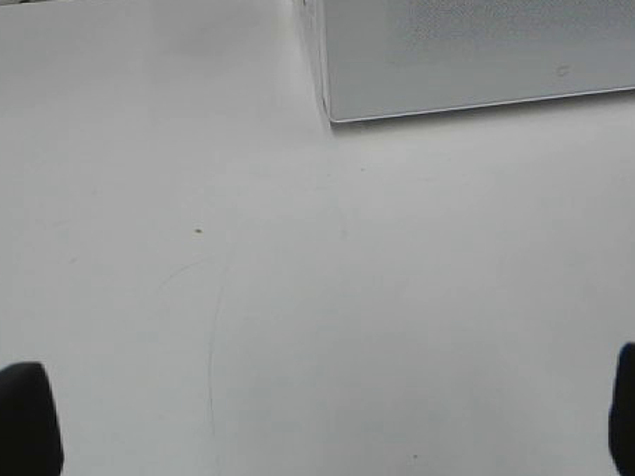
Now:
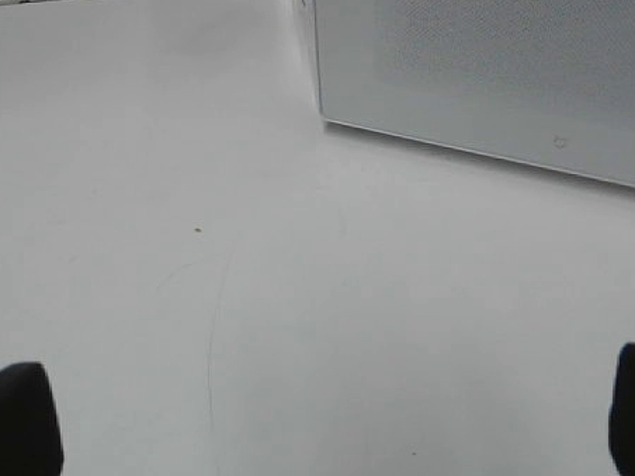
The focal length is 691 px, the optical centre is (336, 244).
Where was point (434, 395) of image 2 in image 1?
[435, 396]
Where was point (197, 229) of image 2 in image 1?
[197, 230]
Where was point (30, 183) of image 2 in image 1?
[29, 183]
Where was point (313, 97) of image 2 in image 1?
[314, 97]
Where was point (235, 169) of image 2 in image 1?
[235, 169]
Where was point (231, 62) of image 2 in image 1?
[231, 62]
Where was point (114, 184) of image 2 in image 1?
[114, 185]
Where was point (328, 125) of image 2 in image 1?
[334, 125]
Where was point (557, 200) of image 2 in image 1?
[558, 200]
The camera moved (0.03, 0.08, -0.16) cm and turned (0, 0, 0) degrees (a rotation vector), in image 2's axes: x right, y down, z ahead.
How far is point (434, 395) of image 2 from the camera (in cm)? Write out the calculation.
Same point in image 1: (435, 396)
Lens distortion: small
Without the rotation = (435, 396) rotated by (0, 0, 0) degrees = (435, 396)
Shift in x = 435 - 434 = 1 px, too small to triangulate
Depth ~ 38.4 cm
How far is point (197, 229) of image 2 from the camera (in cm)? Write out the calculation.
Same point in image 1: (197, 230)
Lens distortion: small
Without the rotation = (197, 230) rotated by (0, 0, 0) degrees = (197, 230)
Shift in y = 230 - 229 = 1 px, too small to triangulate
Depth ~ 47.5 cm
